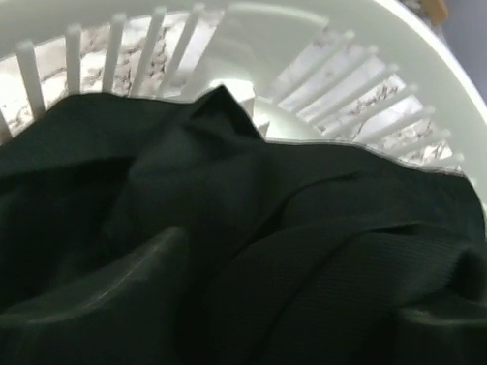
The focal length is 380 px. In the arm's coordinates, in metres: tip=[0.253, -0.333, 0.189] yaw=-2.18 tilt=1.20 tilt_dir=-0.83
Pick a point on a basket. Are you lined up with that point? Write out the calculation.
Basket: pixel (322, 56)
Spot straight below the gripper: (254, 237)
Offset right in the picture ~ 0.087 m
Offset up in the picture ~ 0.147 m
Picture right, in the arm's axes = (cos(yaw), sin(yaw)) = (cos(-2.18), sin(-2.18)) = (-0.572, -0.820)
Picture up, in the arm's axes = (-sin(yaw), cos(yaw)) = (0.820, -0.572)
Move = offset right * picture right + offset up * picture up = 0.087 * (-0.572, -0.820) + 0.147 * (0.820, -0.572) = (0.071, -0.155) m
Target = tip + move = (0.253, -0.333) + (0.071, -0.155) = (0.324, -0.488) m
Distance to move = sqrt(0.071**2 + (-0.155)**2) = 0.170 m
Lined up (within 0.02 m)? 0.170 >= 0.02, so no
